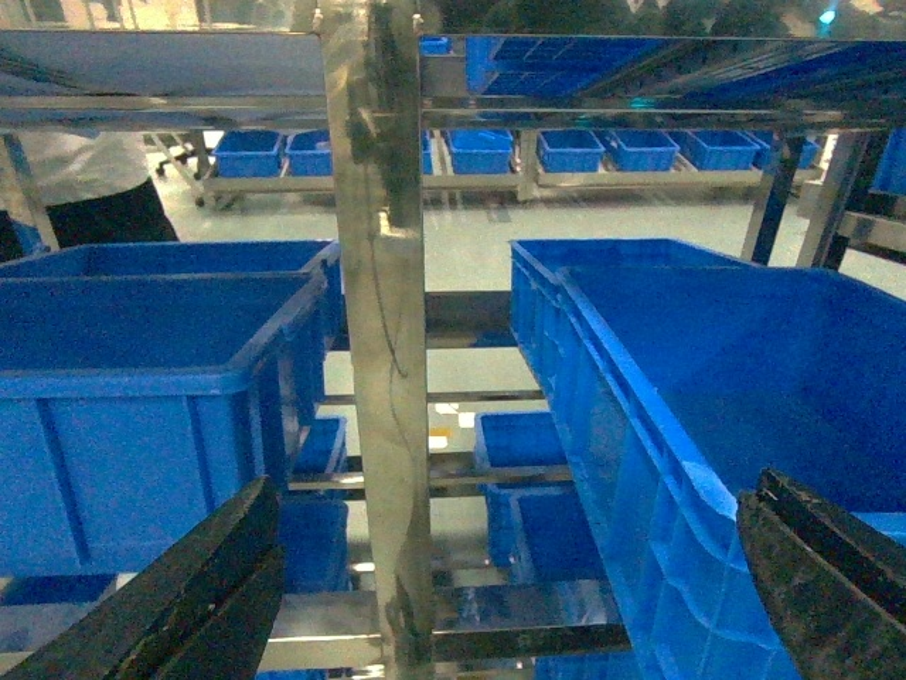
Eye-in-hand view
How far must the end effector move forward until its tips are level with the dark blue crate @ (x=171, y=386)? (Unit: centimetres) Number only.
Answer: 24.4
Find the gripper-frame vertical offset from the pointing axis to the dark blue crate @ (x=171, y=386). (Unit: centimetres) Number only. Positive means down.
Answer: 14.4
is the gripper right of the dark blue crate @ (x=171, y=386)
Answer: yes
